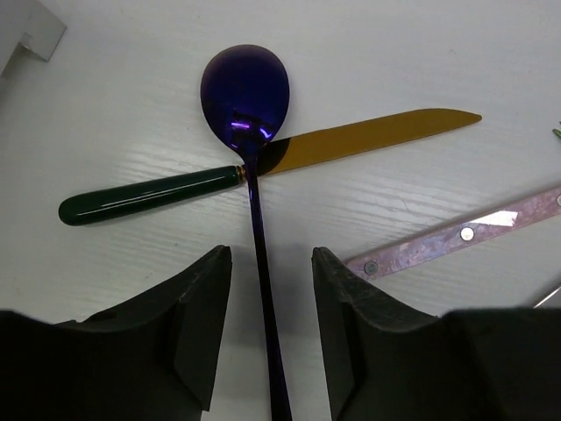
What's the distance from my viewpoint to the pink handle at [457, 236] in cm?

15.8

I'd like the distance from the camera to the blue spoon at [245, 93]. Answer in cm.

14.6

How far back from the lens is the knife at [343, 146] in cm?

15.7

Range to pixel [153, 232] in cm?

15.8

